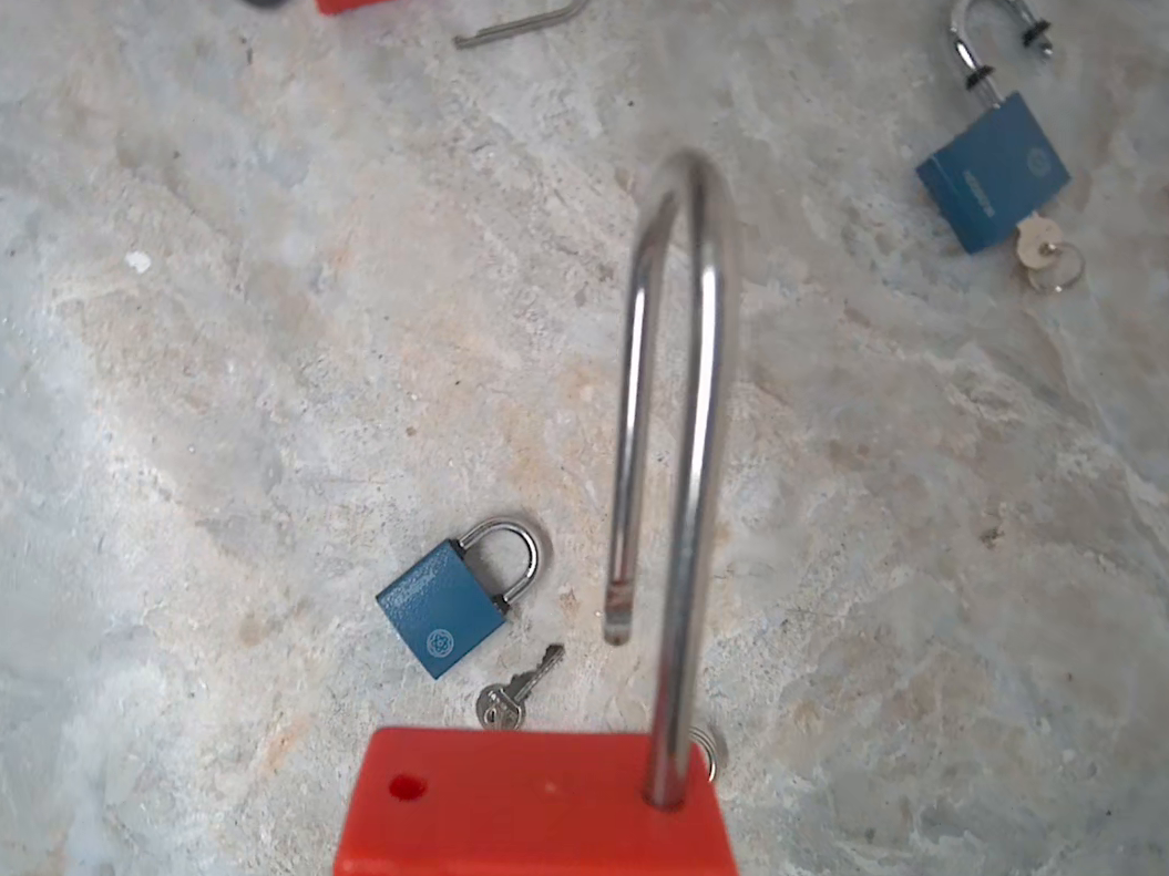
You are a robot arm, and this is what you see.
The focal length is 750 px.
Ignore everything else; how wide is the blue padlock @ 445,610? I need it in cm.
3.7 cm
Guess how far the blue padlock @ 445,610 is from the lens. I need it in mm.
280 mm
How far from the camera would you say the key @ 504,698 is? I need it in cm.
29.5 cm
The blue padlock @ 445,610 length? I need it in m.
0.062 m
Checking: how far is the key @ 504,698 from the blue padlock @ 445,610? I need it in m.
0.044 m
